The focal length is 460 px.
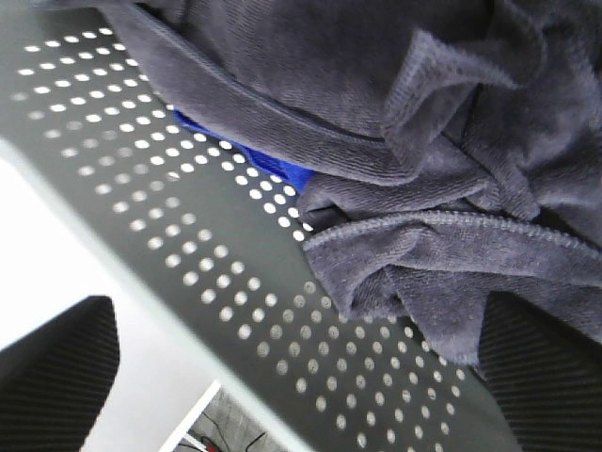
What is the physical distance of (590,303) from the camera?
187 millimetres

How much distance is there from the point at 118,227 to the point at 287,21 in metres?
0.110

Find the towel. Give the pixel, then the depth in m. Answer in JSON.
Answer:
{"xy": [443, 142], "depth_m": 0.202}

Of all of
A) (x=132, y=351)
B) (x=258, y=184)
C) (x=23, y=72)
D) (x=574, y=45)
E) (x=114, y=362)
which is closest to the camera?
(x=114, y=362)

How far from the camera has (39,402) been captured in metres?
0.087

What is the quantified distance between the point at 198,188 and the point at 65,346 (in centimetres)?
12.9

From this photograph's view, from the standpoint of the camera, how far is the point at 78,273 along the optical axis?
0.331 meters

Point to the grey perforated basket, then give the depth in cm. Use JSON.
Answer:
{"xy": [189, 245], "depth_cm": 19.9}

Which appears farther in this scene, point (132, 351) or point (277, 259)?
point (132, 351)

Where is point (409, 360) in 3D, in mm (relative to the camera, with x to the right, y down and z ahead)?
(52, 72, 218)

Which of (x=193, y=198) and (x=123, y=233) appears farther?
(x=193, y=198)

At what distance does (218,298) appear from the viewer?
0.190 metres

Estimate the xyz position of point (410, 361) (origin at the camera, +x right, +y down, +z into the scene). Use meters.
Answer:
(0.052, 0.073, 0.218)

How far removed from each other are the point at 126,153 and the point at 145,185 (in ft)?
0.060

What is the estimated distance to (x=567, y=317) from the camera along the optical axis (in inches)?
7.54

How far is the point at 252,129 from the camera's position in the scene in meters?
0.218

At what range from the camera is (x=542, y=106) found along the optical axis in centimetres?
18.7

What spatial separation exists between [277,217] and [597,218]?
138mm

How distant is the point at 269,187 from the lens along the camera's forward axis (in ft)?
0.796
